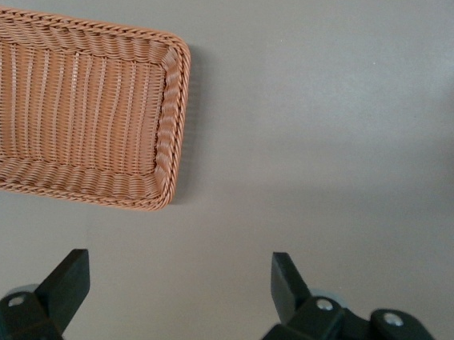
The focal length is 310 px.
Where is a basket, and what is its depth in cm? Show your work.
Position in the image: (170, 116)
Opposite edges: (44, 194), (70, 18)
Size in pixels = √((70 - 44)² + (194 - 18)²) = 178 px
True size ≈ 24.4 cm
Distance = focal length × true size / size in pixels = 310 × 24.4 / 178 = 42.5 cm
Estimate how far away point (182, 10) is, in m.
0.461
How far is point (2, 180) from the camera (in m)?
0.443
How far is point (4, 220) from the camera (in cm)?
49.9
